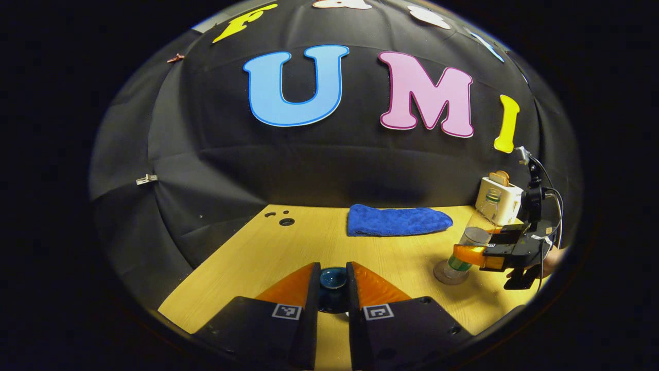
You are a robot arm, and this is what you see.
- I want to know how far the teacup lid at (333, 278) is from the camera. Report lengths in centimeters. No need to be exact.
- 12 centimeters
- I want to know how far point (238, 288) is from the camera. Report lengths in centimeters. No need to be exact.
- 25 centimeters
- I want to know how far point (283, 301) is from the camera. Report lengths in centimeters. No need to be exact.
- 7 centimeters
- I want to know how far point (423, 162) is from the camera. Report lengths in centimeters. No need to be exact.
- 52 centimeters
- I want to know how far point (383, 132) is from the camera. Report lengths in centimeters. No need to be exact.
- 48 centimeters
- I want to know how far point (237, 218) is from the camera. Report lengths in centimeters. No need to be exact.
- 67 centimeters
